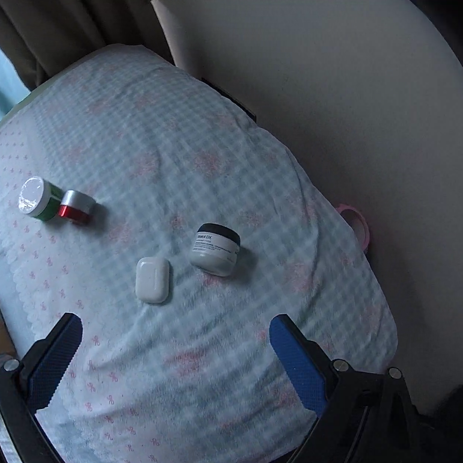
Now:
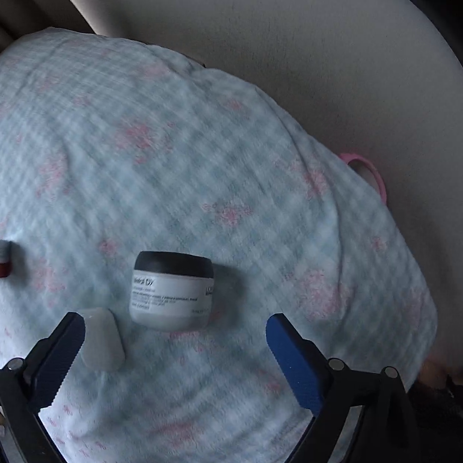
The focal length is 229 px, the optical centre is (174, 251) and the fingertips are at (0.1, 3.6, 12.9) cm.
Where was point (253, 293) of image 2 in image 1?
[259, 267]
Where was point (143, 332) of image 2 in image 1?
[185, 279]
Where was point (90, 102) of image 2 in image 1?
[180, 128]
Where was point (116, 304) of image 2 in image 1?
[173, 257]
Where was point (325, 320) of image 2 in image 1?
[301, 294]
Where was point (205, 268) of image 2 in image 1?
[237, 240]
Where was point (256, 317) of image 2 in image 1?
[259, 282]
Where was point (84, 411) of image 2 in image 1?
[113, 341]
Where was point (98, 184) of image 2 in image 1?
[178, 183]
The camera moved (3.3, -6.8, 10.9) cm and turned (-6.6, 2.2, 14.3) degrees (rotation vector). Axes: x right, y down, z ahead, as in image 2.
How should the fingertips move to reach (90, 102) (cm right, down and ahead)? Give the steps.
Same point in image 1: (180, 128)
Lens distortion: too large to triangulate
Depth ≈ 19.5 cm
Right of the camera ≈ -9.1 cm
Down from the camera ≈ -16.1 cm
From the fingertips = (right, down, depth) − fingertips = (-9.1, -16.1, 19.5) − (0.1, 3.6, 12.9) = (-9.2, -19.7, 6.6) cm
Between the fingers? no
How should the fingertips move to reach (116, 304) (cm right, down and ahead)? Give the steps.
Same point in image 1: (173, 257)
Lens distortion: small
Without the rotation = (173, 257) rotated by (6.6, -2.2, -14.3) degrees = (162, 232)
Parallax in y = 232 − 304 = -72 px
Pixels from centre = 232 − 251 = -19 px
Depth = (focal length × move down − pixels from centre × move ahead) ÷ parallax = (229 × (-6.8) − (-19) × 10.9) ÷ (-72) = (-1557.2 − (-207.1)) ÷ (-72) = -1350.1 ÷ (-72) = 18.8 cm
Right of the camera ≈ -5.0 cm
Down from the camera ≈ 4.5 cm
From the fingertips = (right, down, depth) − fingertips = (-5.0, 4.5, 18.8) − (0.1, 3.6, 12.9) = (-5.1, 0.9, 5.9) cm
Between the fingers? no
